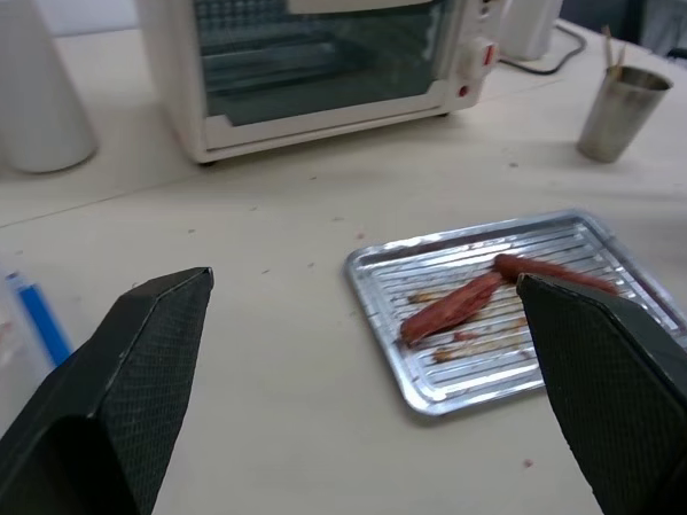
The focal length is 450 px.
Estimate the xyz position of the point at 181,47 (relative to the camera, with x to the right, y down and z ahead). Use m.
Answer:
(-0.122, -0.158, 0.336)

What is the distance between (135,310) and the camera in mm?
71

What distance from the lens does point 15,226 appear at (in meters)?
0.368

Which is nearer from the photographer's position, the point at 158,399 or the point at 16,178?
the point at 158,399

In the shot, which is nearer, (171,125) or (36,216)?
(36,216)

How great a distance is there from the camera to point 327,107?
1.429 feet

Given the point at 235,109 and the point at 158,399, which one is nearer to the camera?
the point at 158,399

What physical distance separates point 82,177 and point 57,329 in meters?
0.224

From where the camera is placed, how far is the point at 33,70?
356 mm

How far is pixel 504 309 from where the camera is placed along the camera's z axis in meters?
0.322

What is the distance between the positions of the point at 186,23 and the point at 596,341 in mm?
350

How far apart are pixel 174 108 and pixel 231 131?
6.6 centimetres

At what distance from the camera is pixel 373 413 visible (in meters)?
0.259

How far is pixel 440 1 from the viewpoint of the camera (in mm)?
415

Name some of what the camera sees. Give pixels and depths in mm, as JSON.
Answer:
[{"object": "tray", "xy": [428, 372], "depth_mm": 278}]

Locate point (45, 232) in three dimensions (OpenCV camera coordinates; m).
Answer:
(-0.246, -0.021, 0.365)

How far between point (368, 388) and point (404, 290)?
8.7 cm

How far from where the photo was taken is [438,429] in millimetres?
252
